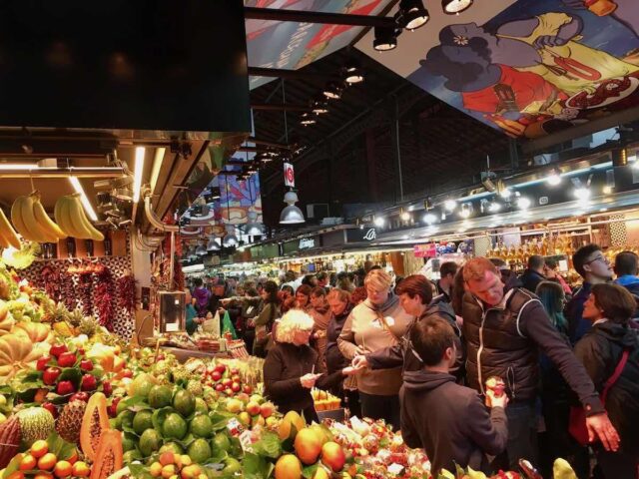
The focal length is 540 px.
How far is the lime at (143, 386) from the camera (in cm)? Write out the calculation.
Opposite edges: (129, 384), (155, 384)
Physical size: about 12.0 cm
Size in pixels = 155 - 129 = 26 px
Distance = focal length * physical size / size in pixels = 540 * 12.0 / 26 = 249.2 cm
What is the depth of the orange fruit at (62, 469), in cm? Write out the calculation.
Opposite edges: (53, 470), (72, 469)
Physical size: about 6.7 cm
Size in pixels = sqrt((72 - 53)^2 + (470 - 469)^2) = 19 px
Distance = focal length * physical size / size in pixels = 540 * 6.7 / 19 = 190.4 cm
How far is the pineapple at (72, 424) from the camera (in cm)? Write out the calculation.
Opposite edges: (76, 398), (67, 441)
Physical size: about 17.9 cm
Size in pixels = sqrt((76 - 67)^2 + (441 - 398)^2) = 44 px
Distance = focal length * physical size / size in pixels = 540 * 17.9 / 44 = 219.7 cm
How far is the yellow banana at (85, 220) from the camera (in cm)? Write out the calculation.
Opposite edges: (71, 195), (100, 241)
Physical size: about 36.1 cm
Size in pixels = sqrt((100 - 71)^2 + (241 - 195)^2) = 54 px
Distance = focal length * physical size / size in pixels = 540 * 36.1 / 54 = 361.0 cm
